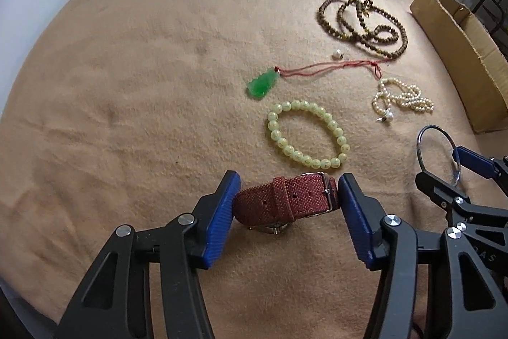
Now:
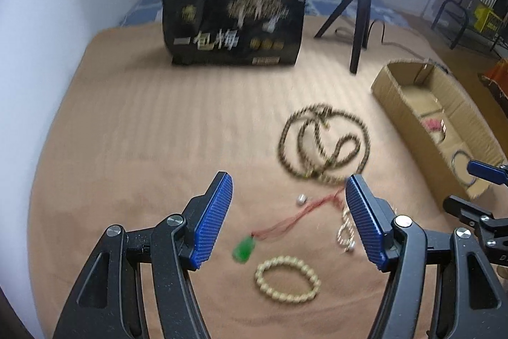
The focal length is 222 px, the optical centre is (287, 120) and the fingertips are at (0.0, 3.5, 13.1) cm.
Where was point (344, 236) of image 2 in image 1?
[380, 104]
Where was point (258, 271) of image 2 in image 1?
[273, 111]
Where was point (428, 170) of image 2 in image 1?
[460, 84]
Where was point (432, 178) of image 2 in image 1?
[466, 92]
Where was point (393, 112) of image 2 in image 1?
[430, 25]
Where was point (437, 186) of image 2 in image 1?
[469, 101]
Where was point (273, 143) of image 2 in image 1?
[313, 8]
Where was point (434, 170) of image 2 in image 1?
[470, 82]
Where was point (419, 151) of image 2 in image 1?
[454, 63]
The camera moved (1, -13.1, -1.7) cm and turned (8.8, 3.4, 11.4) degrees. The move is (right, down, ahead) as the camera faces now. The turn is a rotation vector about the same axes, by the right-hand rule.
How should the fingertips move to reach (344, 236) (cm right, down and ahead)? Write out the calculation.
Same point in image 1: (380, 104)
Lens distortion: too large to triangulate
Depth: about 22.1 cm
Right of the camera: about 6.4 cm
Down from the camera: about 13.2 cm
Offset = (right, down, depth) - fingertips = (6.4, 13.2, 22.1) - (0.0, 3.5, 13.1) = (6.4, 9.7, 9.0) cm
Is that point where the fingertips would close? no
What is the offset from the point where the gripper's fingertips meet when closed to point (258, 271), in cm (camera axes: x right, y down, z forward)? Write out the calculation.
Same point in image 1: (273, 111)
Lens distortion: too large to triangulate
Depth: about 18.6 cm
Right of the camera: about -3.0 cm
Down from the camera: about 15.3 cm
Offset = (right, down, depth) - fingertips = (-3.0, 15.3, 18.6) - (0.0, 3.5, 13.1) = (-3.0, 11.8, 5.5) cm
Is that point where the fingertips would close? no
